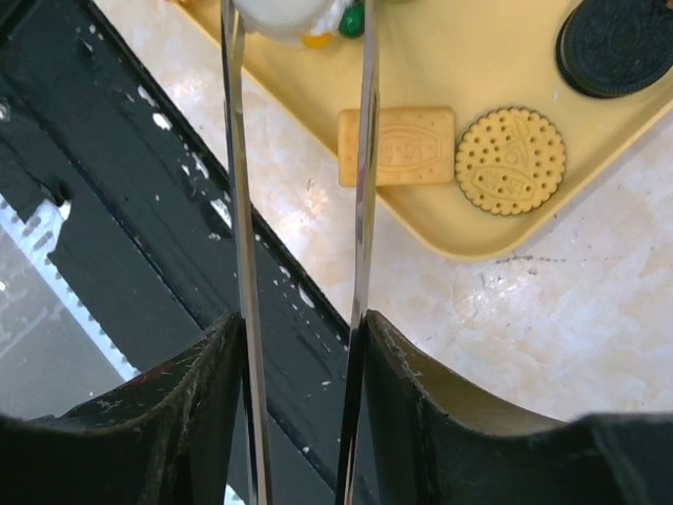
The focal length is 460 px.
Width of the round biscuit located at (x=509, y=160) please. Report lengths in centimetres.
Close to 4.9 cm.
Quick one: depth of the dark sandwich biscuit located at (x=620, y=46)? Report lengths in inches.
I'd estimate 7.4 in.
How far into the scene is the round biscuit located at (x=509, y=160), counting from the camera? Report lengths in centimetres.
21.0 cm.
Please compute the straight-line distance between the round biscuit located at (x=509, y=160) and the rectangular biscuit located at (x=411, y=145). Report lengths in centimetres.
I'd say 4.6 cm.
